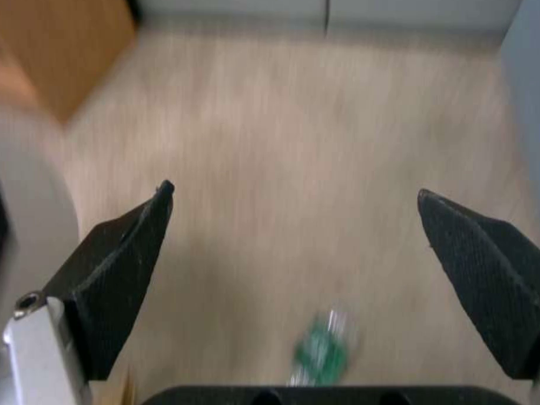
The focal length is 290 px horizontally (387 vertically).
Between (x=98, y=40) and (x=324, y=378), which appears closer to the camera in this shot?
(x=324, y=378)

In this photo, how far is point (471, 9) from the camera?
0.641 metres

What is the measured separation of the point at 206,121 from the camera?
608 mm

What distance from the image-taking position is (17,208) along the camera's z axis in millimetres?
542

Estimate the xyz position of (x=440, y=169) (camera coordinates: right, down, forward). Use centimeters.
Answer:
(30.7, -4.5, 50.4)

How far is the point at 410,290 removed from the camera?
413 millimetres

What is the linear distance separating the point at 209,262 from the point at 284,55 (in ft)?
1.437

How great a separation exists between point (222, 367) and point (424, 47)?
2.219ft

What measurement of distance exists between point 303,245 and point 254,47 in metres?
0.445

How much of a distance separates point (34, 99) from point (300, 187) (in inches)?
23.23

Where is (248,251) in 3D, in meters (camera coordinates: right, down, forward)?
(-0.035, 0.059, 0.463)

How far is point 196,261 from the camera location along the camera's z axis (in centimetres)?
46.2

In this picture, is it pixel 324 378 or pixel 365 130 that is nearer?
pixel 324 378

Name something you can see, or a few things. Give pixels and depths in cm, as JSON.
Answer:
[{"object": "bottle", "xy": [320, 352], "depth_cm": 38.1}]

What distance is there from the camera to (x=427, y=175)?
50.1cm

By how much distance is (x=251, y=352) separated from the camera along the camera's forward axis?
1.292ft

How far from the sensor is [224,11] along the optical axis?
31.25 inches

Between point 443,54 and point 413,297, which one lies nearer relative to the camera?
point 413,297
